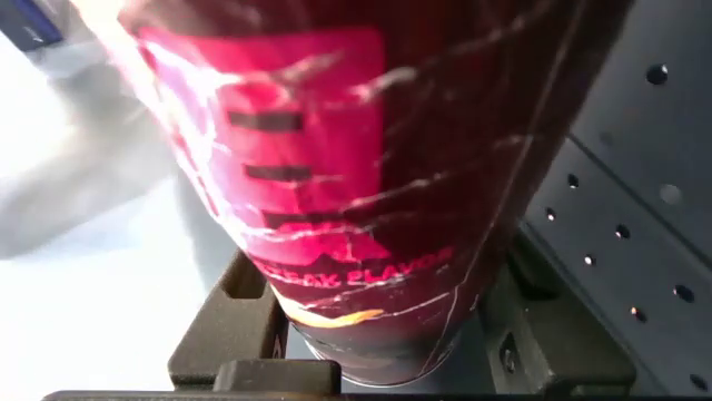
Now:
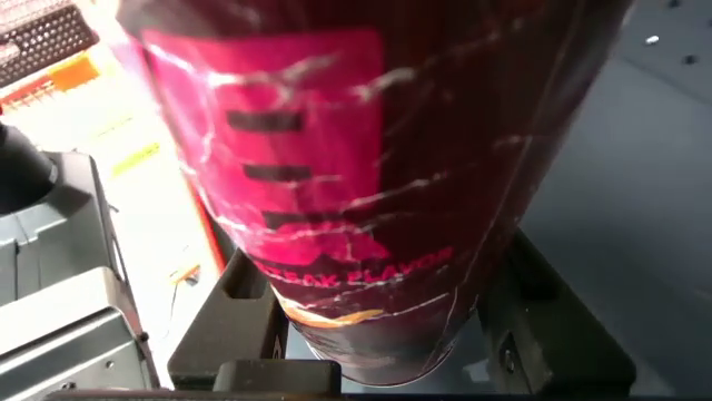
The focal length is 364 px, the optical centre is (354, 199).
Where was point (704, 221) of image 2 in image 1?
out of view
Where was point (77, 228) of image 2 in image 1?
out of view
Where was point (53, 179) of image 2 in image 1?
out of view
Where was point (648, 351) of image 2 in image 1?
out of view
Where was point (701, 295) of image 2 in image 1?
out of view
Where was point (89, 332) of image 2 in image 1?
out of view
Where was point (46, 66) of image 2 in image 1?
out of view
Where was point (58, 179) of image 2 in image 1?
out of view
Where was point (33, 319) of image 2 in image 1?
out of view
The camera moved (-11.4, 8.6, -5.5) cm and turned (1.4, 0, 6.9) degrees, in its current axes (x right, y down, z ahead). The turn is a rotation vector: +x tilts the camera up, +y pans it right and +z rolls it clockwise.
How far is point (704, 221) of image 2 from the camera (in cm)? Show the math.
Same point in image 1: out of view, so can't triangulate
Estimated depth ≈ 18.5 cm
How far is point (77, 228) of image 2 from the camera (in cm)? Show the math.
Same point in image 1: out of view, so can't triangulate
Estimated depth ≈ 37.7 cm
